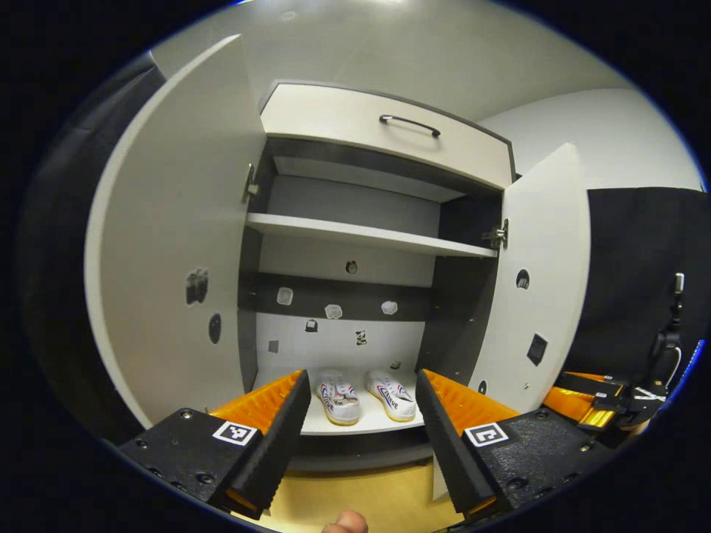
Q: Camera-to-drawer near [386, 133] range?
[A] 53.0 centimetres
[B] 34.6 centimetres
A: B
Q: In this photo, does the shoe cabinet near [366, 296] lie less than 30 centimetres from the point the shot was taken from?
[A] Yes
[B] No
A: B
Q: Depth to point [373, 414], please.
[A] 43.6 centimetres
[B] 87.6 centimetres
[C] 61.8 centimetres
[D] 30.8 centimetres
A: A
